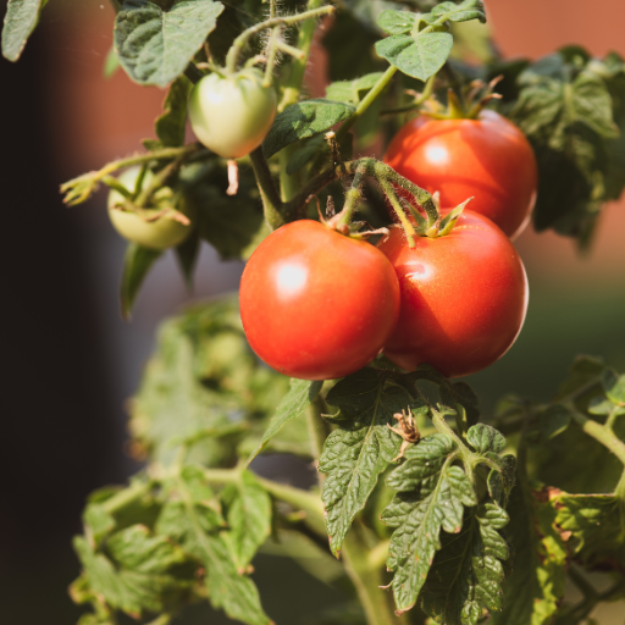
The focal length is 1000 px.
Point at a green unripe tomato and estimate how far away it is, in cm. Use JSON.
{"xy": [232, 112], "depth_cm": 33.7}
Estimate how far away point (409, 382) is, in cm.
37.4
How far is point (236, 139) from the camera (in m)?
0.344
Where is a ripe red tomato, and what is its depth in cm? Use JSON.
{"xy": [457, 297], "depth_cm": 36.6}
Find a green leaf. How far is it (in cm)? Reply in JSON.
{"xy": [358, 447], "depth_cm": 36.1}
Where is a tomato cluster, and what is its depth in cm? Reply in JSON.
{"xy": [399, 280], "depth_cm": 37.1}
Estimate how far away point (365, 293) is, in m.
0.343
